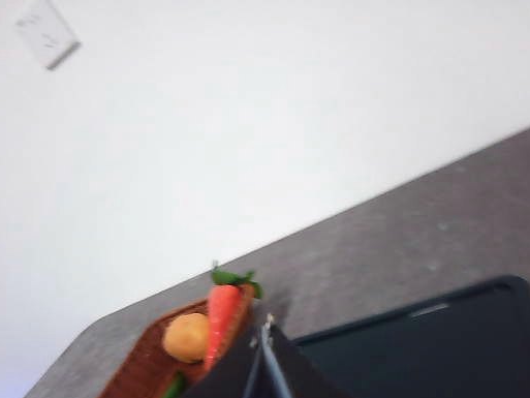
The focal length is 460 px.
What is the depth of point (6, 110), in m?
0.862
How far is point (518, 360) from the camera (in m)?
0.355
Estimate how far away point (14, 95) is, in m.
0.845
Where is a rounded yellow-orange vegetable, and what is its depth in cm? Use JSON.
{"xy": [186, 335], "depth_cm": 59.2}
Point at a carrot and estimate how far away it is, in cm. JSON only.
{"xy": [225, 294], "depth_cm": 58.3}
